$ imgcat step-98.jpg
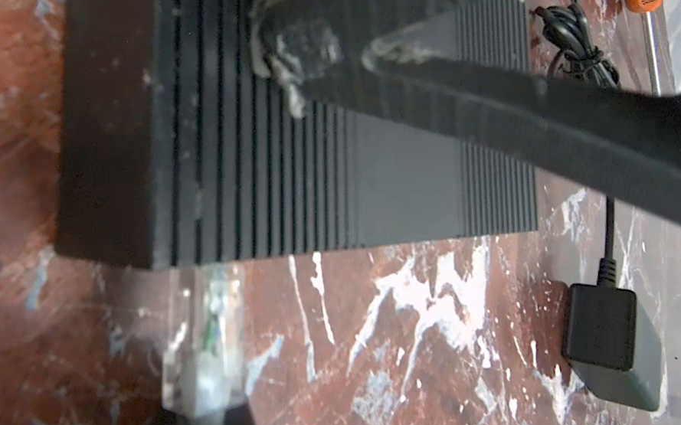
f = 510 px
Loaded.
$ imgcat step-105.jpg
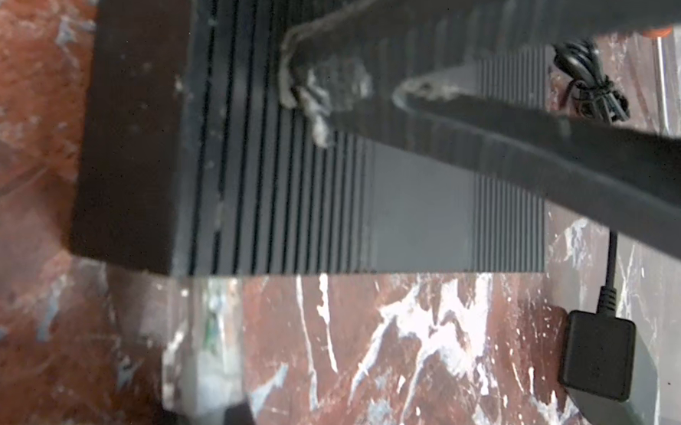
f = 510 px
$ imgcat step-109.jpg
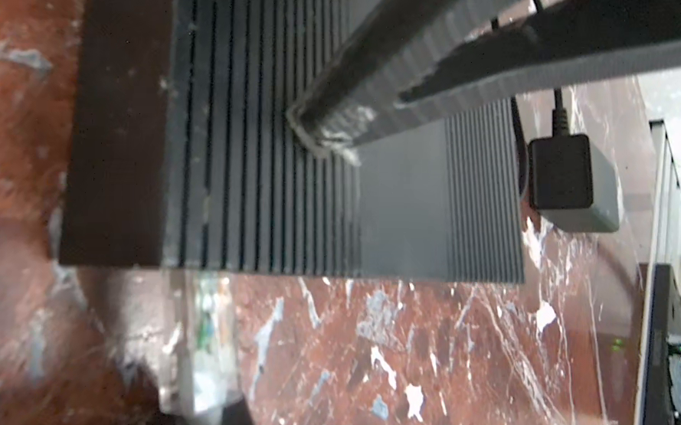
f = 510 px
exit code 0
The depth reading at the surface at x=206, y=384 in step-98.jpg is 3.3 inches.
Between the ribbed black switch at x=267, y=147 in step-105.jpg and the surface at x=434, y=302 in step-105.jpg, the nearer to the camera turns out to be the ribbed black switch at x=267, y=147 in step-105.jpg.
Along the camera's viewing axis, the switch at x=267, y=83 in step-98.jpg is 3.3 inches out.
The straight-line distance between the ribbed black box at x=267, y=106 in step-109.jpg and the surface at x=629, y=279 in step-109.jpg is 16.8 inches.
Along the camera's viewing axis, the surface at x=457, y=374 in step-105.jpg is 7.8 inches out.
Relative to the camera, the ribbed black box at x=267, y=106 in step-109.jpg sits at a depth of 3.4 inches.
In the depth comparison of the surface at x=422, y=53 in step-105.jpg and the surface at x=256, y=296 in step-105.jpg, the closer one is the surface at x=422, y=53 in step-105.jpg.
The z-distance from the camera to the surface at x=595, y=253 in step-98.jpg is 13.0 inches.
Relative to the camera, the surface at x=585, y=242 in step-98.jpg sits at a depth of 12.4 inches.
